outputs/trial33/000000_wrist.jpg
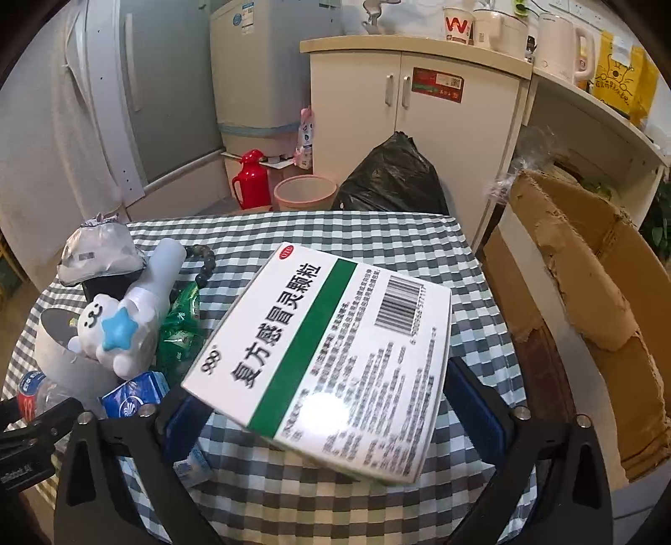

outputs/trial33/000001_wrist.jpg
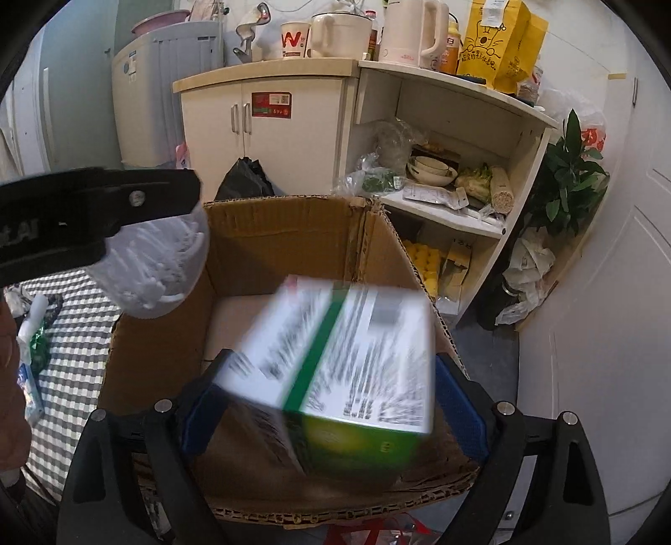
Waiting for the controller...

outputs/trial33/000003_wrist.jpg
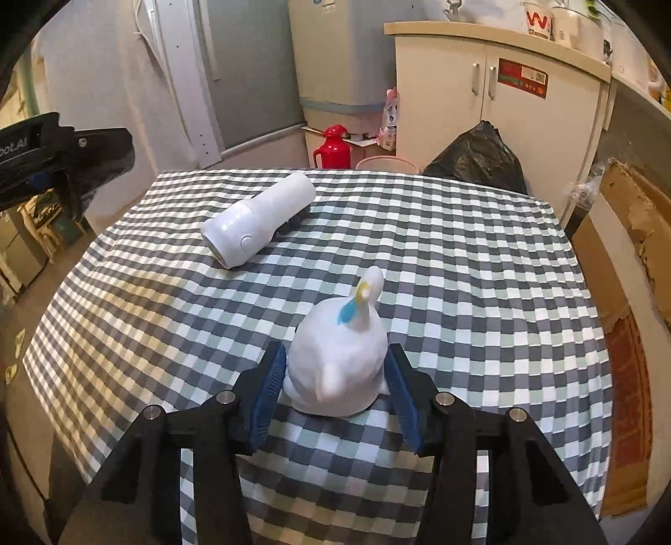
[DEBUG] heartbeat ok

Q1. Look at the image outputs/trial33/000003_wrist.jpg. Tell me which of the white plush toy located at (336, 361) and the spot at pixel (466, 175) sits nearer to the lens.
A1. In the depth comparison of the white plush toy located at (336, 361) and the spot at pixel (466, 175), the closer one is the white plush toy located at (336, 361).

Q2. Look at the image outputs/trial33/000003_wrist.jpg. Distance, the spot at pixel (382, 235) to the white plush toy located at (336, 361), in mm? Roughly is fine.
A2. In the real scene, the spot at pixel (382, 235) and the white plush toy located at (336, 361) are separated by 139 mm, point to point.

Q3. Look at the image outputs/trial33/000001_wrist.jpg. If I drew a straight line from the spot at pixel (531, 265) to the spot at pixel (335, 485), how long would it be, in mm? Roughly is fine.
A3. Measured point to point, the spot at pixel (531, 265) and the spot at pixel (335, 485) are 876 mm apart.

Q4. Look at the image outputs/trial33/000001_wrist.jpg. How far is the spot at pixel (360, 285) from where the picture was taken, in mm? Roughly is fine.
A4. The z-distance from the camera to the spot at pixel (360, 285) is 343 mm.

